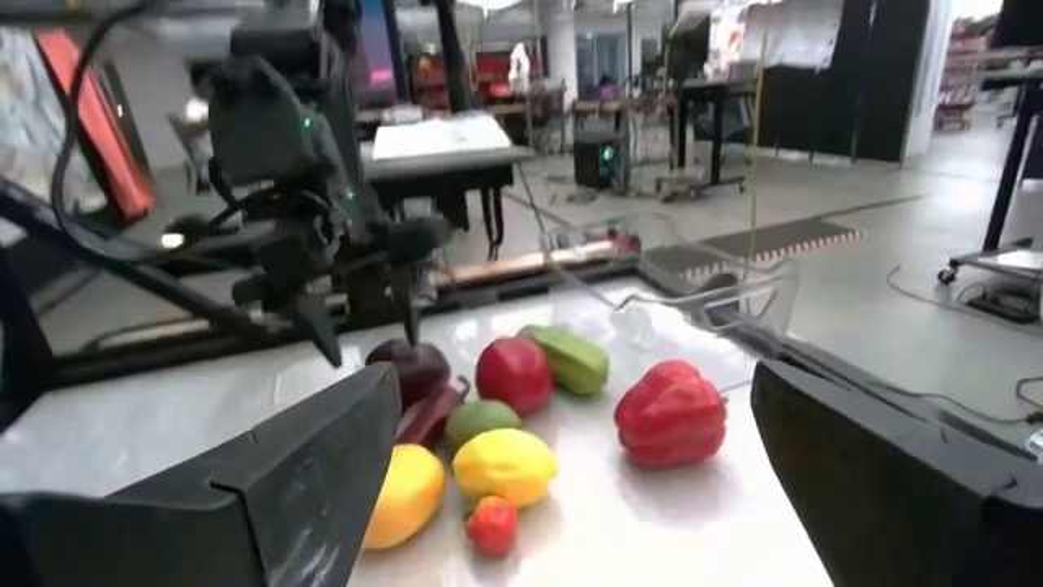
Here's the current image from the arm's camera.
- Which is the more compact object in reality, the pepper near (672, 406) or the small red fruit near (494, 516)?
- the small red fruit
- The small red fruit near (494, 516) stays put; if you carried the pepper there, would you move it right or left across the image?
- left
- Please state whether the pepper is down or up from the small red fruit near (494, 516) in the image frame.
- up
